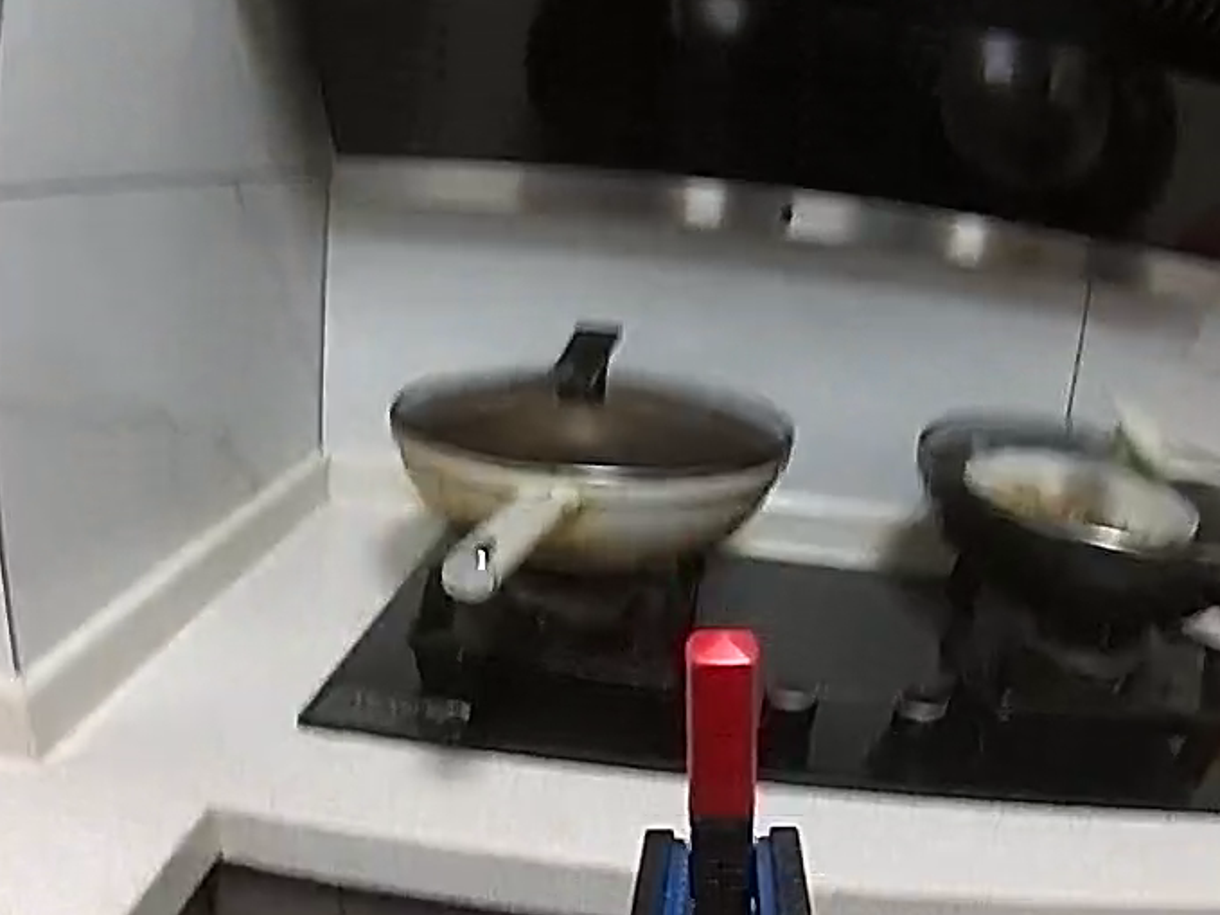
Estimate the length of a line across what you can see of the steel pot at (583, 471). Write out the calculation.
Physical size ≈ 17.2 cm
Edges: (566, 351), (639, 569)
Size in the image = √((639 - 566)² + (569 - 351)²) = 230 px
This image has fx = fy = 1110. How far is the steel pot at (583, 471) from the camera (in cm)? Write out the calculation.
Depth = focal length × physical size / size in the image = 1110 × 17.2 / 230 = 83.0 cm
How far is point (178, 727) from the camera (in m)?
0.681
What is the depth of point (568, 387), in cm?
81.6
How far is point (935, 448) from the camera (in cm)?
91.2
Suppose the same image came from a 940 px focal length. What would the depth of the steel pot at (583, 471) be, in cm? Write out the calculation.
Depth = focal length × physical size / size in the image = 940 × 17.2 / 230 = 70.3 cm
